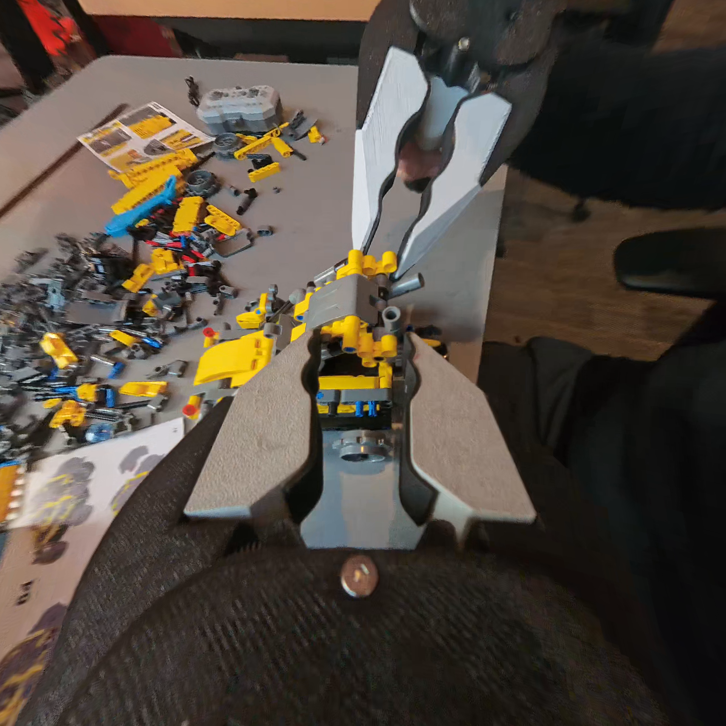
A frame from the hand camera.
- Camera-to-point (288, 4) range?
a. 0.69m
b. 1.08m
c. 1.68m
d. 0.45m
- d
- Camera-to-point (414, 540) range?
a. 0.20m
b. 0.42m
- a
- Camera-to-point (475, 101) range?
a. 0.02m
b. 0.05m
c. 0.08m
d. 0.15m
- d
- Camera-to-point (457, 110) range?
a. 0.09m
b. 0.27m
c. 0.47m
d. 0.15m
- d
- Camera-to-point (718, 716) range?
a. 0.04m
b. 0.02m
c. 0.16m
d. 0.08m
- c
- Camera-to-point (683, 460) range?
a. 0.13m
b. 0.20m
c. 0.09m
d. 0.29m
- b
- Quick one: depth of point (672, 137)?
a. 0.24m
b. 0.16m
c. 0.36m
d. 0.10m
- a
